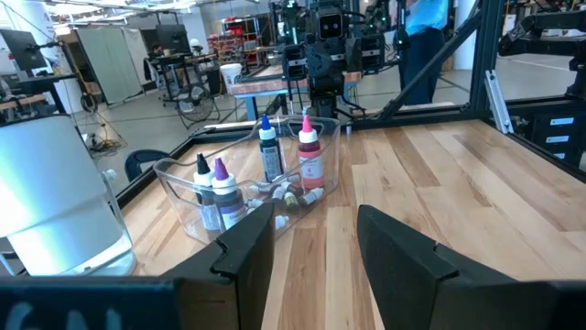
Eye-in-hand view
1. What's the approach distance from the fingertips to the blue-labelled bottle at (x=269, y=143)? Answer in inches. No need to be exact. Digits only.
16
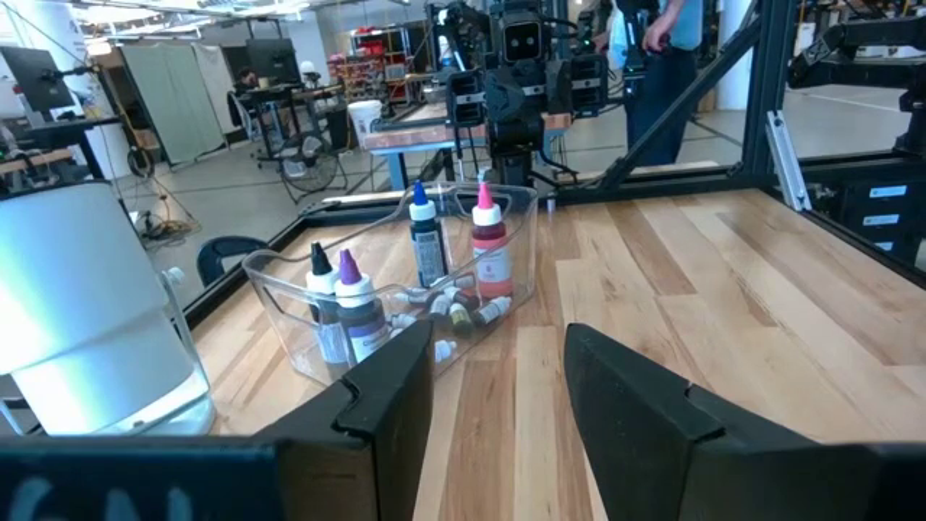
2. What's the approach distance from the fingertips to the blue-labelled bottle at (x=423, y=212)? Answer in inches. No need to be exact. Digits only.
16
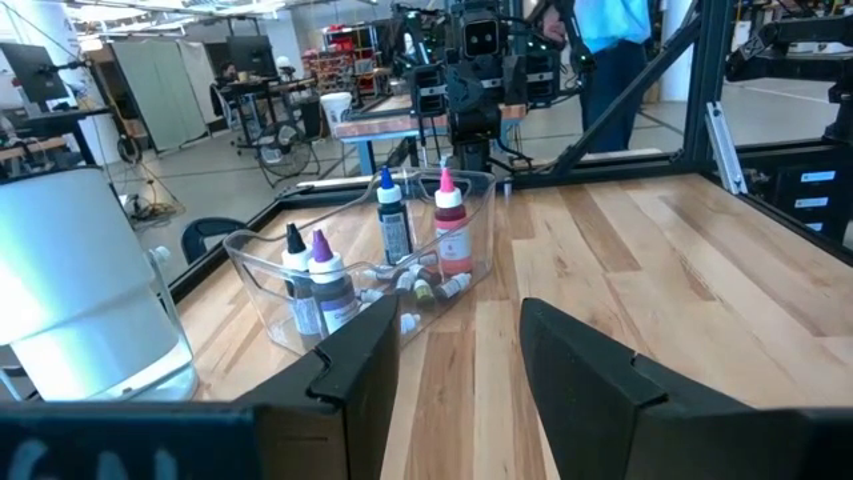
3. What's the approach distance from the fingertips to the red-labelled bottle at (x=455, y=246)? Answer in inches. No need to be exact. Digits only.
13
